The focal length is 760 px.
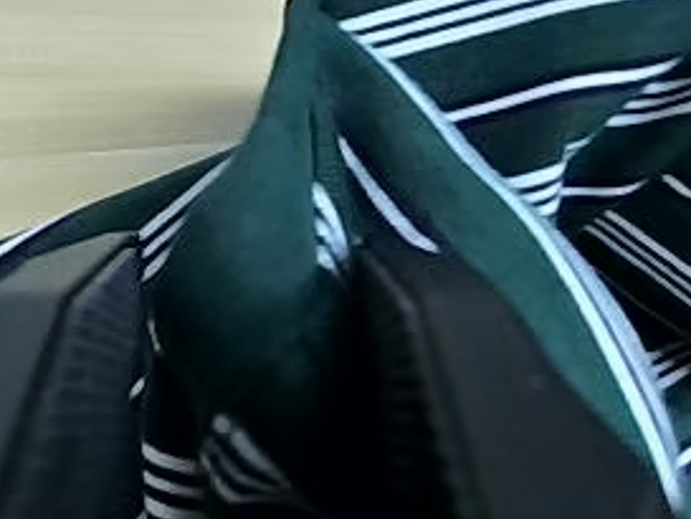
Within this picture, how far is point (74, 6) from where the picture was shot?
0.22 meters

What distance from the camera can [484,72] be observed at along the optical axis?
4.81 inches

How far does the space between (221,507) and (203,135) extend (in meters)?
0.14

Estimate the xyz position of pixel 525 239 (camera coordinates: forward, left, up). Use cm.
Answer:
(10.3, -2.2, 0.3)

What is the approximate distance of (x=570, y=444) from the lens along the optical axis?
0.07 meters

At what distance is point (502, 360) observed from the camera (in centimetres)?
7.1

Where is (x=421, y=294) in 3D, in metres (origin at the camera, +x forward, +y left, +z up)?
(0.078, -0.007, -0.003)

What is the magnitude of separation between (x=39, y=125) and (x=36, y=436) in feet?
0.45

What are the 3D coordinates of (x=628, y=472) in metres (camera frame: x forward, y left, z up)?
(0.065, -0.021, -0.016)

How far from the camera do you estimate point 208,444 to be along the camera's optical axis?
0.282 ft

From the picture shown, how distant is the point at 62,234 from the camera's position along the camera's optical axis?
0.520 feet

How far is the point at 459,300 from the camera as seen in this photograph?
7.8cm

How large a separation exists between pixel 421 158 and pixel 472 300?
0.03 m

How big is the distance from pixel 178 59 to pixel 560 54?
0.14m

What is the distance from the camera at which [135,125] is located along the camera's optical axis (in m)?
0.20

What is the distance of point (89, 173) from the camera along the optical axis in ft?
0.58
